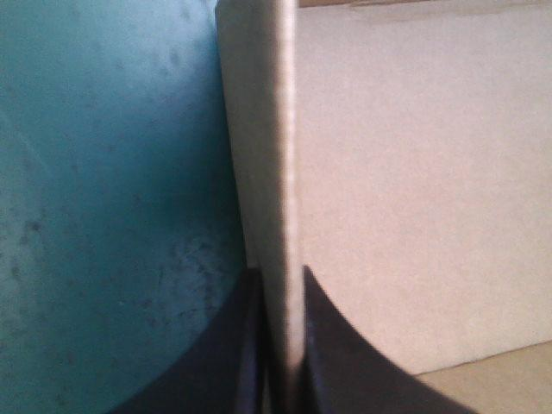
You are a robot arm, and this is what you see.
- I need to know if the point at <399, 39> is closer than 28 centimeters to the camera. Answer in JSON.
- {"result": true}
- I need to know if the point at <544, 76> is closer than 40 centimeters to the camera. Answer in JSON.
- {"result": true}
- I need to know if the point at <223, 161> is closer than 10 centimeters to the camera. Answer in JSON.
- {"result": false}
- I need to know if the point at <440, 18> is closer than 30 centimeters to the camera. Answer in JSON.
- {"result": true}
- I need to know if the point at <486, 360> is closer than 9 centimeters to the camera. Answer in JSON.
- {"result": false}
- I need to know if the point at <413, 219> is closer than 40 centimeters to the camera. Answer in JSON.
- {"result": true}
